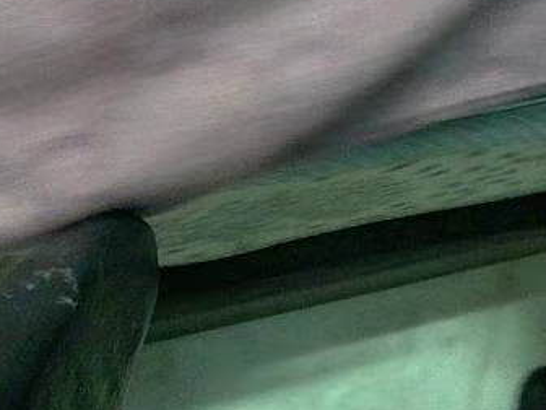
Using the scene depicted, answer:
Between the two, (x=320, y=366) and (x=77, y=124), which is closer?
(x=77, y=124)

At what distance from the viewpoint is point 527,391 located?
54.7 centimetres

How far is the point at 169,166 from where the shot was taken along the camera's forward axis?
0.304 ft

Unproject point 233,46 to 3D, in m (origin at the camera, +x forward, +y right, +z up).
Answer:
(0.089, -0.005, 0.021)

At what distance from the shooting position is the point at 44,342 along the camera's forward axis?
66 millimetres

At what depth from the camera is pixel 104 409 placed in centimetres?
8.0

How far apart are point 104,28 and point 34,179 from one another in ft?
0.08

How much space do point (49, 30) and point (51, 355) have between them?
0.04 meters

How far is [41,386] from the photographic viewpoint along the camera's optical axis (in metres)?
0.06

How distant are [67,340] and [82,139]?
0.102 ft

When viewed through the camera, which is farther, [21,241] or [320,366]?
[320,366]

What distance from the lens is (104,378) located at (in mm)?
79

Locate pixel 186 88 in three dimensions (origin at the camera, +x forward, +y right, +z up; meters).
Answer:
(0.090, -0.012, 0.016)

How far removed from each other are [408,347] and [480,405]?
7.9cm

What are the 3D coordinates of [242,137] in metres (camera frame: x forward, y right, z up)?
(0.094, -0.004, 0.009)

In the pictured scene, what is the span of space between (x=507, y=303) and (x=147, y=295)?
1.745ft

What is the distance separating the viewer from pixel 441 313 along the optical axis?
0.56 metres

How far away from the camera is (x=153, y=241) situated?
9.4cm

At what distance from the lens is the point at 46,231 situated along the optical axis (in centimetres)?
9.2
